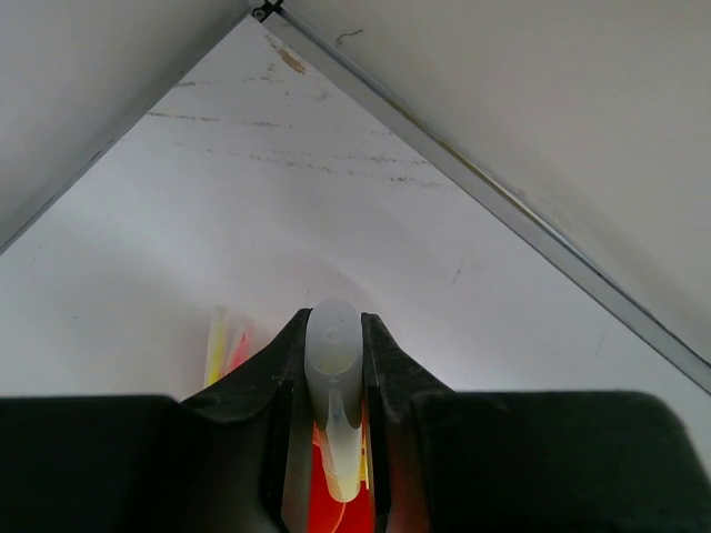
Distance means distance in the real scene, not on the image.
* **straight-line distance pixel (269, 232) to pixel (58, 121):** 18.6cm
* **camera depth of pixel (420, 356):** 36.9cm
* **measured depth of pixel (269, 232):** 36.5cm
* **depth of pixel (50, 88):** 31.6cm
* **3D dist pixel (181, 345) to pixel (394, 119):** 27.2cm
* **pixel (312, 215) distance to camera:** 37.2cm
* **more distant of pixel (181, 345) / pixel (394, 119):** Pixel (394, 119)
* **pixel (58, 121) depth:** 34.0cm
